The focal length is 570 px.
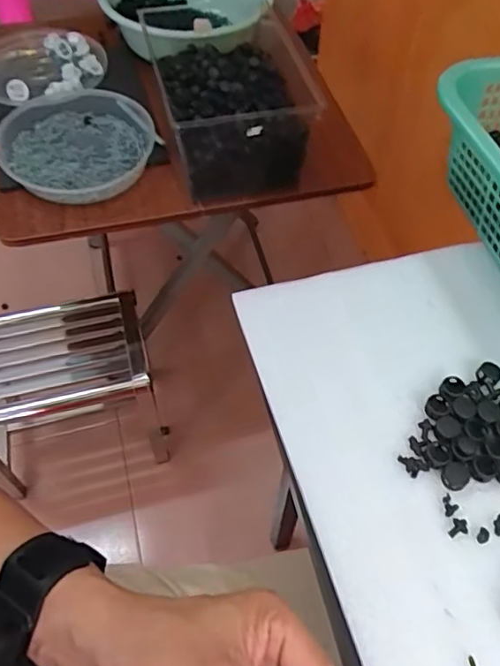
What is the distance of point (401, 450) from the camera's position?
392 millimetres

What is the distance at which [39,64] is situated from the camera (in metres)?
1.08

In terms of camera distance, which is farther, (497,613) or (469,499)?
(469,499)

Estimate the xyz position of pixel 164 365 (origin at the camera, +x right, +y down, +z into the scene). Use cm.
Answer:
(-20.0, 7.6, 135.3)

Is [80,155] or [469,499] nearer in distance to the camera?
[469,499]

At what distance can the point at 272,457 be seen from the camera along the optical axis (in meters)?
1.19

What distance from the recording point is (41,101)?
98.5 centimetres

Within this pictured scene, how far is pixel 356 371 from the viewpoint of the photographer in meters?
0.43

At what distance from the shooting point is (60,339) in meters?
1.01

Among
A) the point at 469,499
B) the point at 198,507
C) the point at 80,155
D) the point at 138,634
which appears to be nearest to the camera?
the point at 138,634

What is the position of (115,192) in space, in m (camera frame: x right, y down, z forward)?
(-0.202, -0.210, 0.866)

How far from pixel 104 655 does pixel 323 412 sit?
0.21m

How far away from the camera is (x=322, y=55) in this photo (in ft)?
5.31

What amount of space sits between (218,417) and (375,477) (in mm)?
892

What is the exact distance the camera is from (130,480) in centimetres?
118.5

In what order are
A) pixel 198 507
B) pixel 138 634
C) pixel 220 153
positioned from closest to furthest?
pixel 138 634, pixel 220 153, pixel 198 507

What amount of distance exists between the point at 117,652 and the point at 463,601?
0.20 m

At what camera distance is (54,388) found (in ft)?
3.12

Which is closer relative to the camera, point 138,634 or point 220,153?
point 138,634

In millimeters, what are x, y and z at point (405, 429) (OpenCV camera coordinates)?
(110, 68, 401)

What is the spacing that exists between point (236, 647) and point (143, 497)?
0.93 metres

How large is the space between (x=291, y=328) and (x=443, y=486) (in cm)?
16.1

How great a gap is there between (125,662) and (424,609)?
0.17 meters
